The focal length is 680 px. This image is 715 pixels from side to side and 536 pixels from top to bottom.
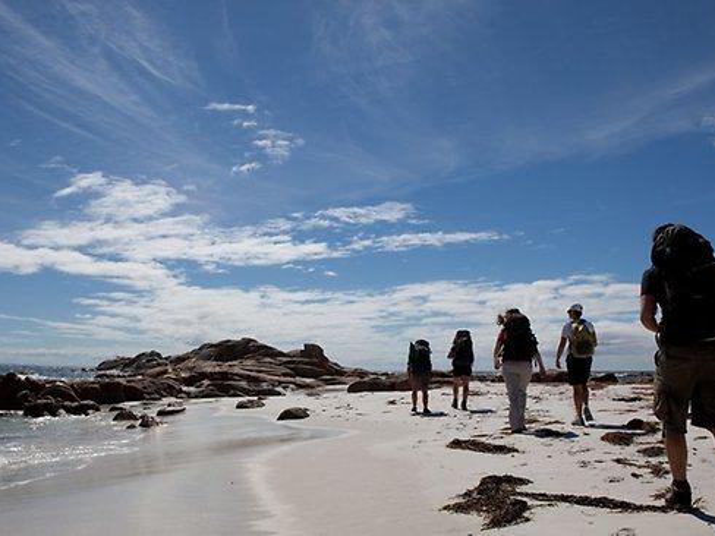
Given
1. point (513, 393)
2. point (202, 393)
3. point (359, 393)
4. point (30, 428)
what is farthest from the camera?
point (202, 393)

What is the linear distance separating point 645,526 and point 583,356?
7.02 metres

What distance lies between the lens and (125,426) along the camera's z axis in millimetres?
19526

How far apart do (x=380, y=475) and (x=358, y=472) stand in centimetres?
49

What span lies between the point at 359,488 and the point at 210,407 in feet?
67.0

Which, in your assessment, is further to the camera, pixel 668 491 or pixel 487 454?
pixel 487 454

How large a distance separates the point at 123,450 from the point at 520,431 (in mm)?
7811

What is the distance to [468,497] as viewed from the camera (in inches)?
243

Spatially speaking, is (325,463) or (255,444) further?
(255,444)

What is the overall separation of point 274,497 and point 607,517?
11.5 feet

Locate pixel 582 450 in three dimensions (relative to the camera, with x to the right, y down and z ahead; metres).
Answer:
(2.77, 2.26, 8.52)

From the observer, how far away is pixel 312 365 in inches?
2175

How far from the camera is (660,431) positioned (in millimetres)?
9739

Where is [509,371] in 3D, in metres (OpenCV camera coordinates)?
(2.50, 1.71, 11.34)

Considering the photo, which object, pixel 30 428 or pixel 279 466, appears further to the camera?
pixel 30 428

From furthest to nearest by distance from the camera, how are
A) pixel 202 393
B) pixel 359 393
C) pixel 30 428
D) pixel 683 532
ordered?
pixel 202 393 > pixel 359 393 > pixel 30 428 > pixel 683 532

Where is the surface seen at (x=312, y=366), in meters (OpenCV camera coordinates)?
(-3.60, 7.96, 54.62)

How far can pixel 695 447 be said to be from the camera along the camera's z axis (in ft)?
25.7

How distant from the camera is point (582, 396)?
11.7 m

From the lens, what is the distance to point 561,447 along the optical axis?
29.0ft

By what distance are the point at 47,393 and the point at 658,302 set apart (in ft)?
93.9

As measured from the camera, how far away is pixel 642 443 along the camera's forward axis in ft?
28.7

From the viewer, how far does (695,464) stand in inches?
274
